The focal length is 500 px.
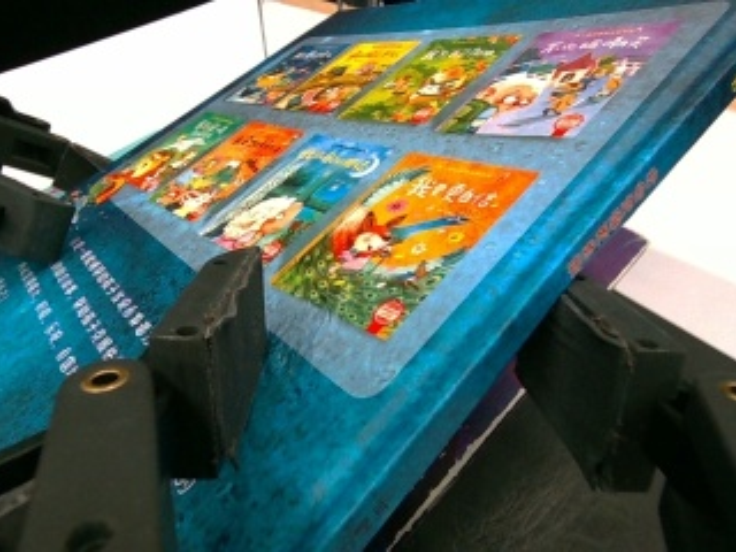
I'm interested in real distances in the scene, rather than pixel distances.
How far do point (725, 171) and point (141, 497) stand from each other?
386 millimetres

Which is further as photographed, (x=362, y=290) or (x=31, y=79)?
(x=31, y=79)

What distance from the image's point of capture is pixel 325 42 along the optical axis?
0.765ft

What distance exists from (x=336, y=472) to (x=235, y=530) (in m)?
0.017

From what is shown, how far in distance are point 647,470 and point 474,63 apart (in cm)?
13.0

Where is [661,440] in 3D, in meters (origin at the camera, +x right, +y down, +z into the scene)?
(0.039, 0.022, 0.068)

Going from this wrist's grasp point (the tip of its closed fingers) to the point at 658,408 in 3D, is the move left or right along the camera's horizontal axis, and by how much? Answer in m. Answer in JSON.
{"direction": "right", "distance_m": 0.034}

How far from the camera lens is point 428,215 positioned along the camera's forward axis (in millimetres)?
101

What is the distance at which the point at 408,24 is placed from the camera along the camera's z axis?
20.7 centimetres

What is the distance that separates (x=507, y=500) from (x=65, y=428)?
0.123m

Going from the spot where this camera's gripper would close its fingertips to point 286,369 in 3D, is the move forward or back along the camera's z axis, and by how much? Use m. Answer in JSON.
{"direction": "back", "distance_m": 0.026}

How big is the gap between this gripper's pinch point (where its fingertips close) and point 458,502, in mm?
67

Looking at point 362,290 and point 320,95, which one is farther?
point 320,95

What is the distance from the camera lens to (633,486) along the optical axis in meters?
0.072

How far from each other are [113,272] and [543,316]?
0.128 meters

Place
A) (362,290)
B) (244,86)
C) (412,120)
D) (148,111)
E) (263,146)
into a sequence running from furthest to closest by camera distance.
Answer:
(148,111), (244,86), (263,146), (412,120), (362,290)

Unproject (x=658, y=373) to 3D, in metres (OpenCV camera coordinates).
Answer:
(0.039, 0.013, 0.067)

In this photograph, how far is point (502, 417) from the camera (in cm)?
15.2

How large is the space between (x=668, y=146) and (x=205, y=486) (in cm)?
9.8

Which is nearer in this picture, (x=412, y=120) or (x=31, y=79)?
(x=412, y=120)

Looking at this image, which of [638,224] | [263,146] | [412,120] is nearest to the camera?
[412,120]

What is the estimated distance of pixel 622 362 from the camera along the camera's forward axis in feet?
0.223

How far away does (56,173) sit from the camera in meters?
0.221

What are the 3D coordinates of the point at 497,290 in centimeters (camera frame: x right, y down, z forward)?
(2.1, 0.2, 8.1)

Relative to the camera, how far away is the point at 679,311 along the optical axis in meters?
0.242

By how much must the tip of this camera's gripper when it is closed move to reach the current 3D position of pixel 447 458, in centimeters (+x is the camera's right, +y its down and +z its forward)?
(1.7, 4.5, 2.9)

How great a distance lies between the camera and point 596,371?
73 mm
